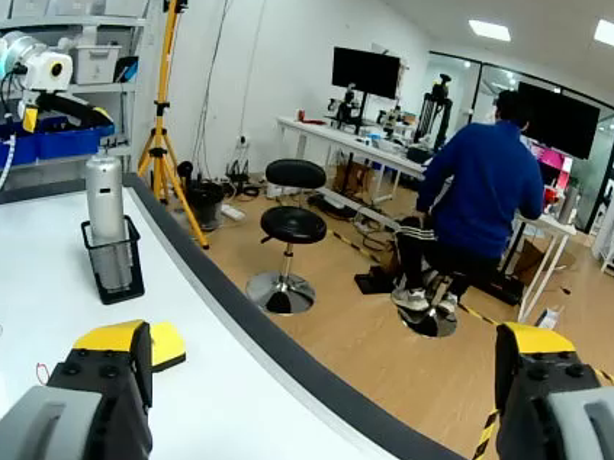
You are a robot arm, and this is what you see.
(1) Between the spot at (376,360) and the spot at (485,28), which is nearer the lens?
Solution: The spot at (376,360).
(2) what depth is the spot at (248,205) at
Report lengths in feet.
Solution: 9 ft.
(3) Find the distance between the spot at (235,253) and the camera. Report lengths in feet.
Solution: 6 ft.
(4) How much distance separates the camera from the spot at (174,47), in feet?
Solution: 7 ft.
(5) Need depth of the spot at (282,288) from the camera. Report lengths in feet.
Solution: 5 ft.
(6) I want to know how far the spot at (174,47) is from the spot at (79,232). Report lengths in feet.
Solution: 7 ft.
